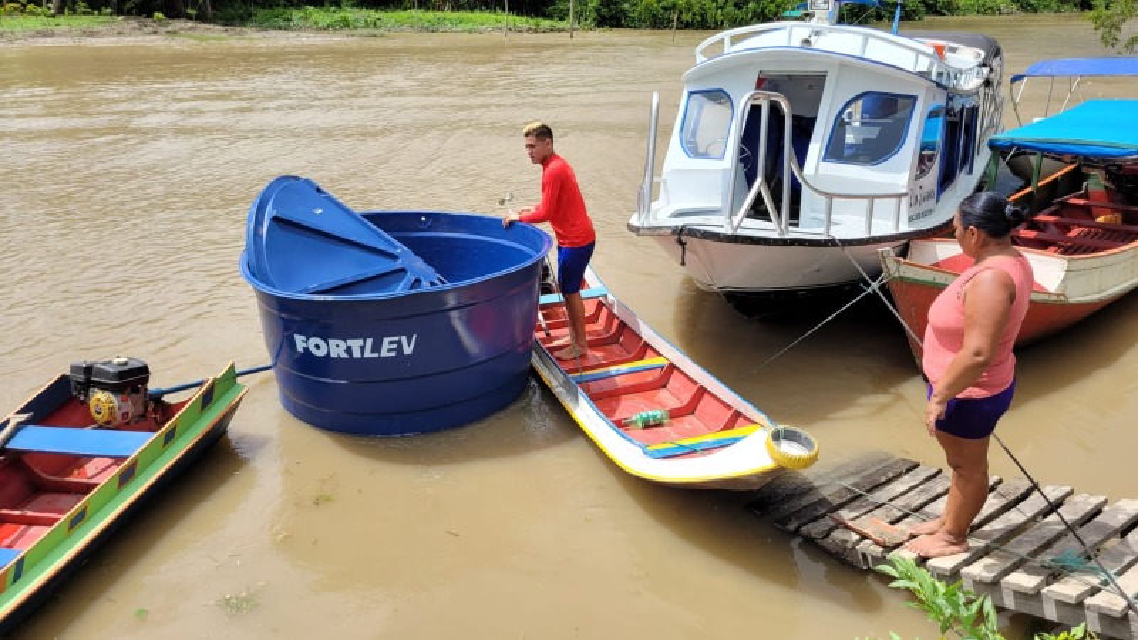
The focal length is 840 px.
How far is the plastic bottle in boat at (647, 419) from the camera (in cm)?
573.0
